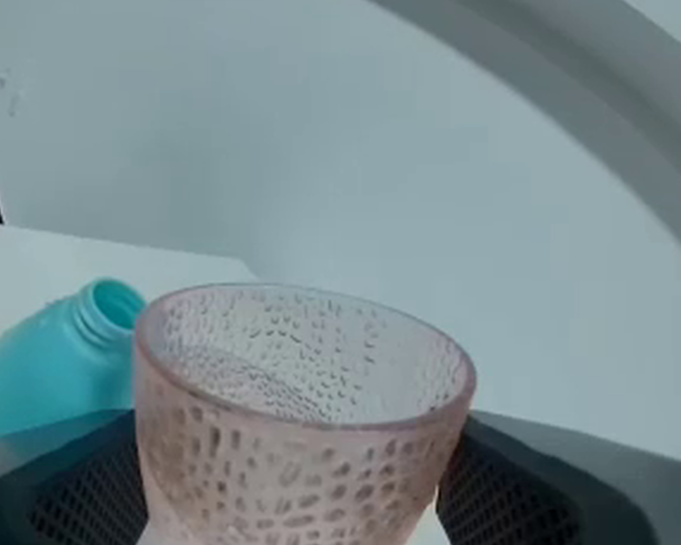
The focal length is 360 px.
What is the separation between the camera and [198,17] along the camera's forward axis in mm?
775

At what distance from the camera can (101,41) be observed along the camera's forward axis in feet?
2.907

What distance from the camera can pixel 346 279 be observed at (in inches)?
25.46

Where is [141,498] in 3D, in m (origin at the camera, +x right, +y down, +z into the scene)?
(-0.048, 0.058, 0.074)

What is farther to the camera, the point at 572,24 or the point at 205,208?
the point at 205,208

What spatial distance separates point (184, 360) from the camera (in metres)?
0.090

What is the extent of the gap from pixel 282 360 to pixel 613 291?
0.631 m

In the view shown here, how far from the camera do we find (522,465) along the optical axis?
61 mm

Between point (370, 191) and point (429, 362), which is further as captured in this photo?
point (370, 191)

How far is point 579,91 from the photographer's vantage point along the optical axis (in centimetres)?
54.4

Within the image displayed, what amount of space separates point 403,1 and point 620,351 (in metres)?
0.776

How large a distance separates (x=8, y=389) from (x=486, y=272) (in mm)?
610

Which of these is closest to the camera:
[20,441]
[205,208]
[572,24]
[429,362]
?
[20,441]

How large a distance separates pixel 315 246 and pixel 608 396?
0.572 m

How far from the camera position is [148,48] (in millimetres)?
819

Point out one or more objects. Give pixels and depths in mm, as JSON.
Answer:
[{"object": "teal bottle-shaped container", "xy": [32, 360], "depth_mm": 92}, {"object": "pink dimpled translucent cup", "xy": [296, 455], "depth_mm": 54}]

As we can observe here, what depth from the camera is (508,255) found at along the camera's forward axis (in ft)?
1.892

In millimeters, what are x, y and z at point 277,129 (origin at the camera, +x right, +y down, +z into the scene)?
(-128, -297, 697)
